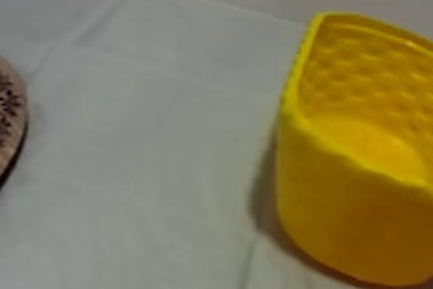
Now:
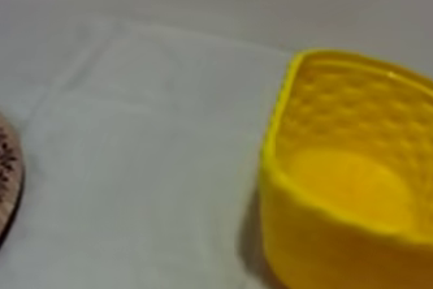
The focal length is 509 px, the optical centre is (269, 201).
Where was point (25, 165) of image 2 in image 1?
[29, 112]
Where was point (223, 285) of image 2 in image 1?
[231, 242]
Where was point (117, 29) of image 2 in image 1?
out of view
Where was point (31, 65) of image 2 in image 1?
[41, 20]
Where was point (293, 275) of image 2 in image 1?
[306, 233]
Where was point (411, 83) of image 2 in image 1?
[430, 54]
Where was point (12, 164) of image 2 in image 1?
[15, 110]
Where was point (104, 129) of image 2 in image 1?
[113, 83]
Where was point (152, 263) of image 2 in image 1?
[158, 216]
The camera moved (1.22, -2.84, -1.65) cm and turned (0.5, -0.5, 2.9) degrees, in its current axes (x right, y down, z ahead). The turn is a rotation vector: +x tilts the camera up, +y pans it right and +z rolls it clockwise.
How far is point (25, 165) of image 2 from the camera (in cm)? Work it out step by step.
Same point in image 1: (29, 112)
Lens distortion: too large to triangulate
Depth by eye ≈ 40.7 cm
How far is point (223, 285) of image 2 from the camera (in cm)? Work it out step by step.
Same point in image 1: (231, 242)
Lens distortion: small
Without the rotation = (231, 242) rotated by (-0.5, 0.5, -2.9) degrees = (238, 248)
Parallax in y = 248 - 285 = -37 px
Pixels from centre = 248 - 201 = 47 px
Depth = (focal length * move down - pixels from centre * move ahead) / parallax = (509 * (-2.84) - 47 * (-1.65)) / (-37) = (-1445.56 - (-77.55)) / (-37) = -1368.01 / (-37) = 37.0 cm
